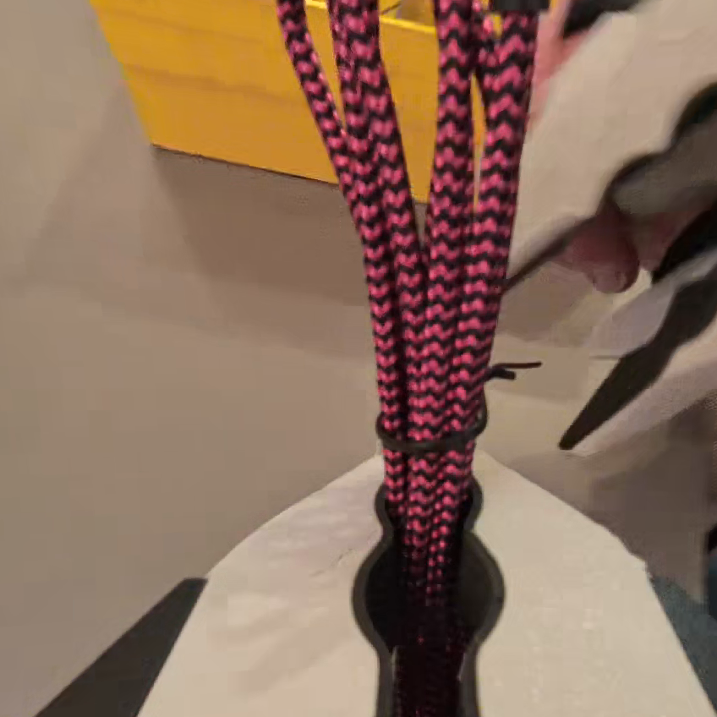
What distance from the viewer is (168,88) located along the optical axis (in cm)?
40.5

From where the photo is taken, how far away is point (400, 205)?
0.09m

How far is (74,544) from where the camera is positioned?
0.29 m

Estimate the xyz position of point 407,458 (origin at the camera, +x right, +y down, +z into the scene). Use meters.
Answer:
(0.008, 0.016, 0.100)

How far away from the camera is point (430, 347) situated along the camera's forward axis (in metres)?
0.09

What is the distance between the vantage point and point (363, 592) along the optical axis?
0.09m

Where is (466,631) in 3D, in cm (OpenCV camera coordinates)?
(1.9, 4.7, 10.8)

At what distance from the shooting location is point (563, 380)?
0.36 meters

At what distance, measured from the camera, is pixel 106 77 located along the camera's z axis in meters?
0.48

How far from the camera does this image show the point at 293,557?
0.10 m

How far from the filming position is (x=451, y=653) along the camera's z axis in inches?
4.26
